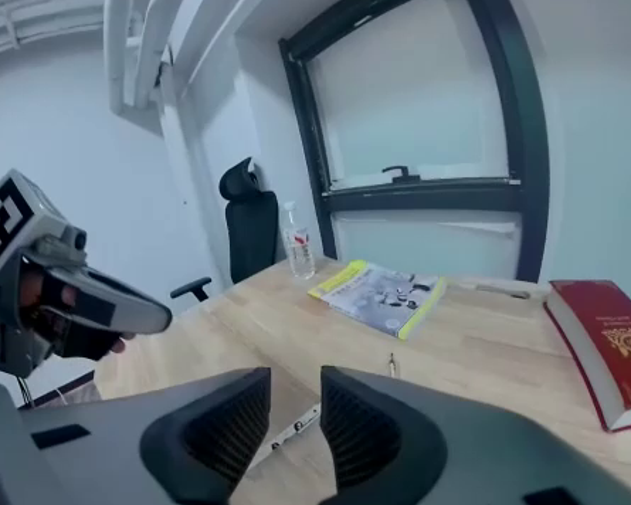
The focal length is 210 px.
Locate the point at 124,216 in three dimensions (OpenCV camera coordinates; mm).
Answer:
(-1405, -287, 1218)

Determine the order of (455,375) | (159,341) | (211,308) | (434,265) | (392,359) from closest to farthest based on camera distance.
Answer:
(455,375), (392,359), (159,341), (211,308), (434,265)

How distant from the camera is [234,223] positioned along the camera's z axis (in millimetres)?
1133

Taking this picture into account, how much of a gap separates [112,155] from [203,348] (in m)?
1.741

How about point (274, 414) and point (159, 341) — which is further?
point (159, 341)

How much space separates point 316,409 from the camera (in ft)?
0.777

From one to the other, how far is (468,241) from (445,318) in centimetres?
55.2

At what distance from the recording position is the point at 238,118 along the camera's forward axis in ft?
3.022

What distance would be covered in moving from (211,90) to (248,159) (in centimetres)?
64.1

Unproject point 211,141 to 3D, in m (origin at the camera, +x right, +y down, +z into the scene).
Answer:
(-0.653, -0.728, 1.198)

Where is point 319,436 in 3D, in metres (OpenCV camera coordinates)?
(0.009, 0.218, 0.205)

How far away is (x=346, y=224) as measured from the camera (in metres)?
1.164

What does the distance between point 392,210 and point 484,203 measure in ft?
1.270

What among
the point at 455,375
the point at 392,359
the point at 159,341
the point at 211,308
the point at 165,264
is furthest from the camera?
the point at 165,264

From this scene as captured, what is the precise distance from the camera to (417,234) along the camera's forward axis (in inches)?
35.36

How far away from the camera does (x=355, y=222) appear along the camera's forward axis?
1114mm

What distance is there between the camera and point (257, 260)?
0.980m

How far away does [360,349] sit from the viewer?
1.097 ft

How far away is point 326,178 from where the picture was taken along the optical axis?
1091mm

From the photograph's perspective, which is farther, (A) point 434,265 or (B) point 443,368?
(A) point 434,265

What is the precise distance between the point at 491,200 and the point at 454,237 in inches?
8.31

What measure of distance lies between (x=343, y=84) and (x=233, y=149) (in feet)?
2.131

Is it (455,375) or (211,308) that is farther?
(211,308)
